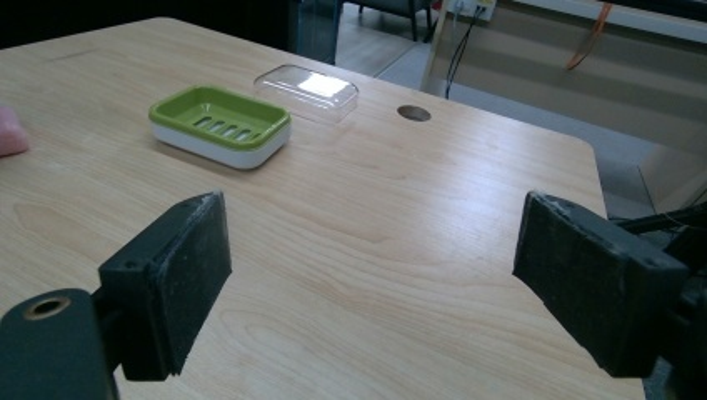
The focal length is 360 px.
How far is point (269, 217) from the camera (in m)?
0.319
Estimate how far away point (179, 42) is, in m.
0.644
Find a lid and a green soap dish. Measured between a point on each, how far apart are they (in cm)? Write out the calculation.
Lid: pixel (317, 95), depth ≈ 45.9 cm
Green soap dish: pixel (234, 125), depth ≈ 40.9 cm
Gap in the image plane ≈ 10.1 cm
Depth gap = 45.9 - 40.9 = 5.0 cm
Distance = √(gap in the image plane² + depth gap²) = √(10.1² + 5.0²) = 11.3 cm
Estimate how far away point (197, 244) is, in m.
0.078
